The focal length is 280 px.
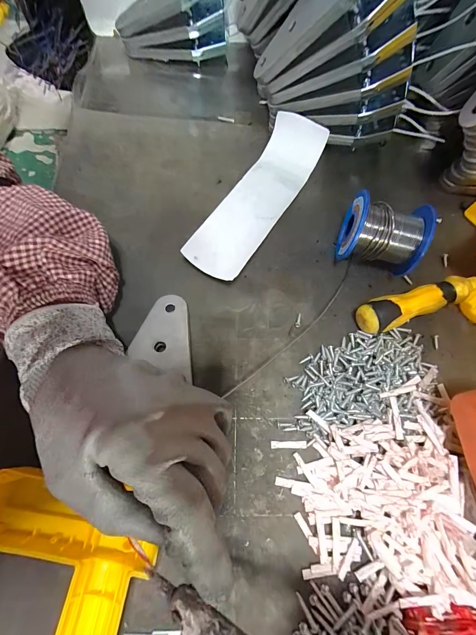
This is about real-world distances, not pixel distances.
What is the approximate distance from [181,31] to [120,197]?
8.76 inches

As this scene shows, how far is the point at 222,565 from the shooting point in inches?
4.74

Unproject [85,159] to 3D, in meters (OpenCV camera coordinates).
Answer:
(-0.166, -0.171, 0.305)

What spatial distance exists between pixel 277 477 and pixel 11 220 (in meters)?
0.277

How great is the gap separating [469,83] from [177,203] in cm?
32.1

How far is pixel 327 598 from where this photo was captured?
0.191 metres

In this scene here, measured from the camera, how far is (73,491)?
135 millimetres

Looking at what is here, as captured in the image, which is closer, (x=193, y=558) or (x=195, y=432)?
(x=193, y=558)

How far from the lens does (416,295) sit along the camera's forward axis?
0.824 feet

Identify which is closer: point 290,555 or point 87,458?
point 87,458

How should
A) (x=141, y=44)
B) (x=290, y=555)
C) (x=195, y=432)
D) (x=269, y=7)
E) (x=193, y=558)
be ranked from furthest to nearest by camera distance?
(x=141, y=44) > (x=269, y=7) > (x=290, y=555) > (x=195, y=432) > (x=193, y=558)

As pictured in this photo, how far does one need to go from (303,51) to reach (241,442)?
34.9cm

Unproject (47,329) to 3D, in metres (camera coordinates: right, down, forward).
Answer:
(-0.119, 0.008, 0.175)

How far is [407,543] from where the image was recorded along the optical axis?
0.655 feet

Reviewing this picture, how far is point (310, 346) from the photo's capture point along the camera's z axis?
0.256 metres

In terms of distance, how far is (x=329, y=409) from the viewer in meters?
0.233

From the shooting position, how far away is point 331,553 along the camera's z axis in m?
0.199

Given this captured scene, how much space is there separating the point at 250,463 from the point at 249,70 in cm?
48.6

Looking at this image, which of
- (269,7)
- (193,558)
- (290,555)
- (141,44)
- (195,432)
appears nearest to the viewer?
(193,558)

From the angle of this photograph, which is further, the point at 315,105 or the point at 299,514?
the point at 315,105

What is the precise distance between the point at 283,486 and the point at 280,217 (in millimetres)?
245

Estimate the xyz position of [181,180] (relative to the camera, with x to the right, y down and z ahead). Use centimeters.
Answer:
(-6.4, -15.3, 31.3)

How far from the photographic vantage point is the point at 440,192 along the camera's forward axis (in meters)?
0.325
